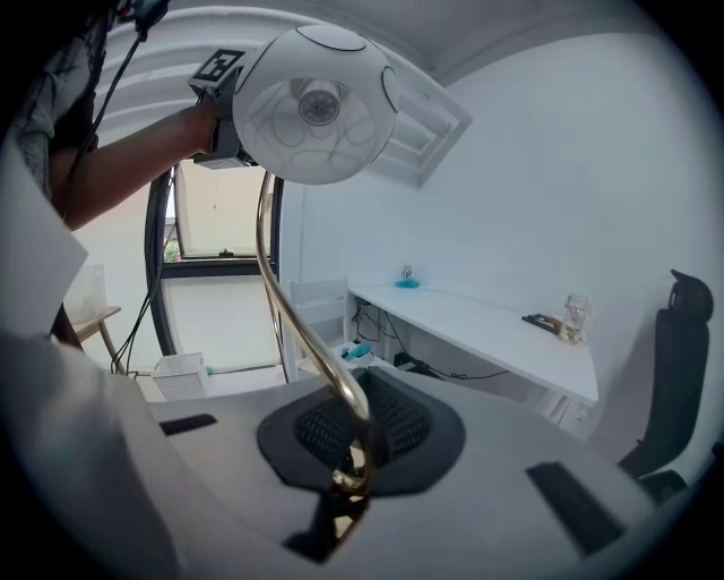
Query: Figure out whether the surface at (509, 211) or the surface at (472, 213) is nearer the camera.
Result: surface at (509, 211)
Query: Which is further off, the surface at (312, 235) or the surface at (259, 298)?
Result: surface at (259, 298)
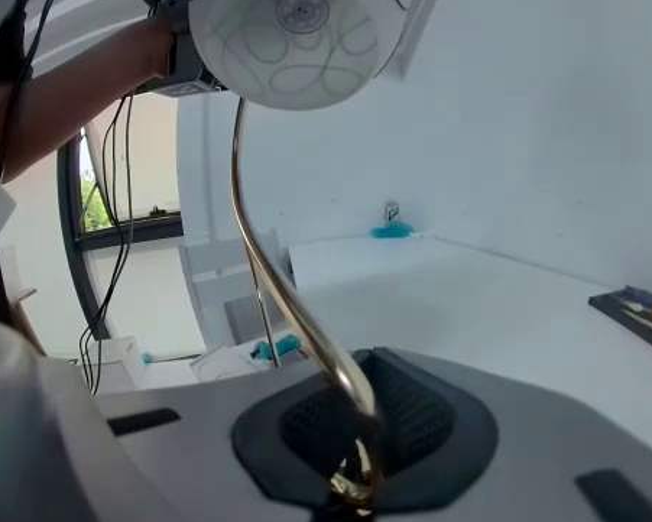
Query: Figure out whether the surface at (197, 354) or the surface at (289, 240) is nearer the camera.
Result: surface at (289, 240)
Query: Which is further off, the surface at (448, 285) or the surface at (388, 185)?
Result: surface at (388, 185)
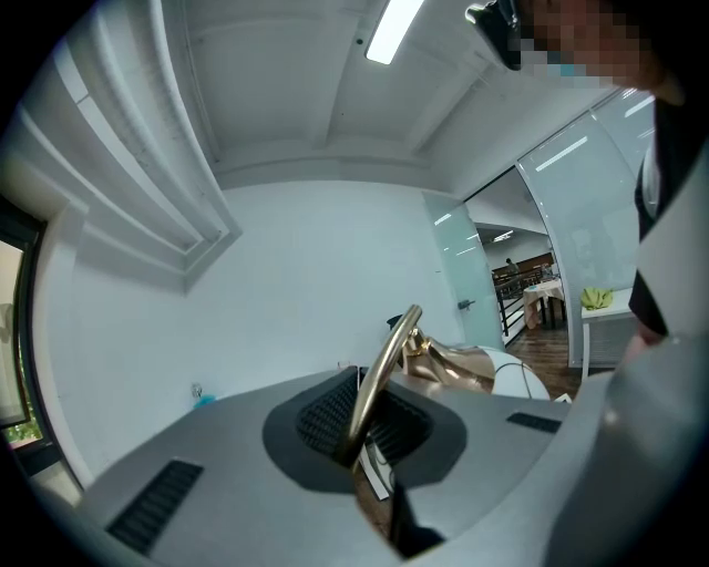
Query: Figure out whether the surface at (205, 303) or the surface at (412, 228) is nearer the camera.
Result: surface at (205, 303)
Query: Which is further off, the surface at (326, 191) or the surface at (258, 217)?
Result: surface at (326, 191)
